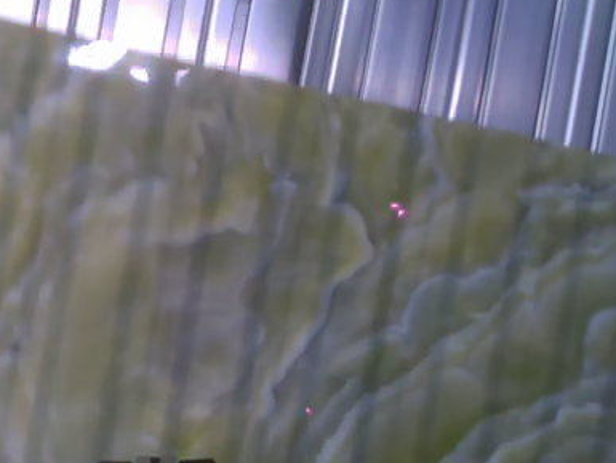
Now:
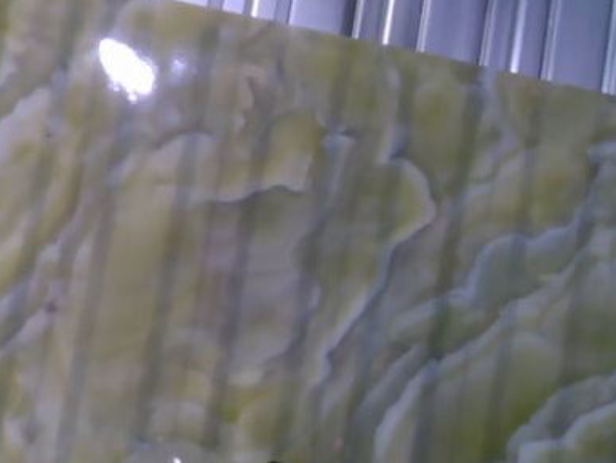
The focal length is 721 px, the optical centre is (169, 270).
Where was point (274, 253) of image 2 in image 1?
[223, 293]
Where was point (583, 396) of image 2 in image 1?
[505, 423]
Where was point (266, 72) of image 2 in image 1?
[216, 119]
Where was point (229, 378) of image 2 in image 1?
[182, 412]
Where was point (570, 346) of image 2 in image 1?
[495, 377]
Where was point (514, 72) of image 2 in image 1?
[451, 119]
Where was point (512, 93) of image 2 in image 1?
[448, 138]
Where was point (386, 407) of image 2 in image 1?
[325, 435]
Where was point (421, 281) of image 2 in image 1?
[360, 318]
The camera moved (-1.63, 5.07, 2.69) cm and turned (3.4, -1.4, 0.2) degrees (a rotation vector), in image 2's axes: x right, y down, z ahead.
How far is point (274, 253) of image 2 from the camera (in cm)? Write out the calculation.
Match in image 1: (223, 293)
Lens distortion: small
Corrected for the turn = (223, 293) rotated by (-3.4, 1.4, -0.2) degrees = (241, 336)
Shift in y = 336 - 253 = 83 px
Pixels from centre = 336 - 270 = 66 px
Depth = (focal length * move down - pixels from centre * move ahead) / shift = (721 * 5.07 - 66 * 2.69) / 83 = (3655.47 - 177.54) / 83 = 3477.93 / 83 = 41.9 cm
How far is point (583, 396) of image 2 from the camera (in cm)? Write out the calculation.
Match in image 1: (505, 423)
Lens distortion: small
Corrected for the turn = (505, 423) rotated by (-3.4, 1.4, -0.2) degrees = (532, 469)
Shift in y = 469 - 396 = 73 px
Pixels from centre = 469 - 270 = 199 px
Depth = (focal length * move down - pixels from centre * move ahead) / shift = (721 * 5.07 - 199 * 2.69) / 73 = (3655.47 - 535.31) / 73 = 3120.16 / 73 = 42.7 cm
